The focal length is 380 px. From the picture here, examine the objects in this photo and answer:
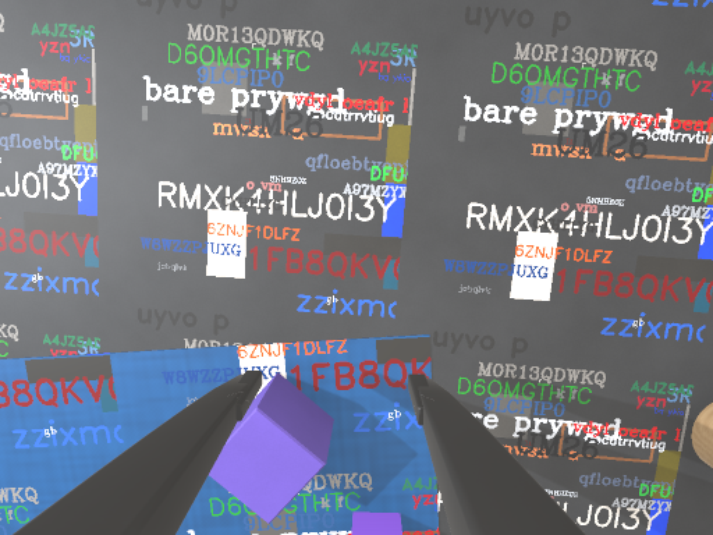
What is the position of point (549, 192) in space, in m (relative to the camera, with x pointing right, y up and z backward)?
(0.099, 0.038, -0.195)

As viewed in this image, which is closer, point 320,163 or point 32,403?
point 320,163

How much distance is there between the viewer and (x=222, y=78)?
193 millimetres

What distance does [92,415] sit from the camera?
0.716 feet

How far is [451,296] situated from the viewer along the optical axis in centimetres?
20.3

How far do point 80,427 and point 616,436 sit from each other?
303 millimetres

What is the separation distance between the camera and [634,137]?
190mm

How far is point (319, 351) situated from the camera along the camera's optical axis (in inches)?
8.22

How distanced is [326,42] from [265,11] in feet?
0.110

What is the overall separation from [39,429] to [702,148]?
0.389 m

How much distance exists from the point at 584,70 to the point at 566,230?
78 mm

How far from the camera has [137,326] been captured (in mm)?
211

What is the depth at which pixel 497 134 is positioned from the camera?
19.2 cm

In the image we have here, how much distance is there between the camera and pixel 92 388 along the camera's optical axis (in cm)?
21.6

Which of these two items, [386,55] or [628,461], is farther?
[628,461]

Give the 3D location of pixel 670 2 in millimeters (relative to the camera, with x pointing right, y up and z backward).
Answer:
(150, 127, -182)
